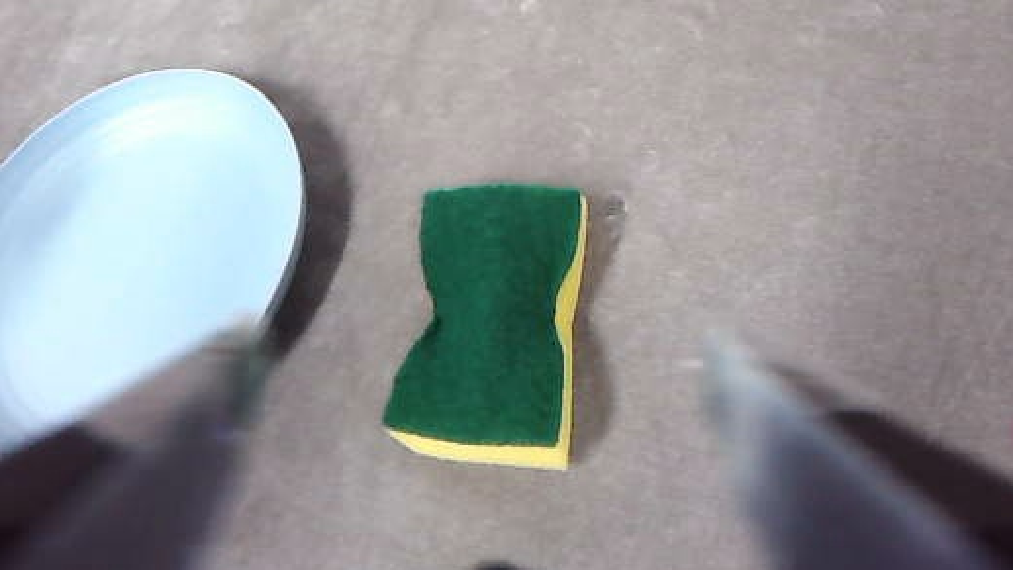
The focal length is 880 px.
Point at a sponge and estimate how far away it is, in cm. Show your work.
Location: (482, 382)
Edges: (475, 460), (496, 185)
Apparent span = √((496 − 475)² + (460 − 185)²) = 276 px
True span ≈ 10.5 cm
Depth = focal length × true span ÷ apparent span = 880 × 10.5 ÷ 276 = 33.5 cm
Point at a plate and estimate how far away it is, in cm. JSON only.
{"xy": [136, 232], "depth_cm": 44.5}
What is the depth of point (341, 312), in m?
0.390
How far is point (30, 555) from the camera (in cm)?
7.4
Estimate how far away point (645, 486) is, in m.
0.313
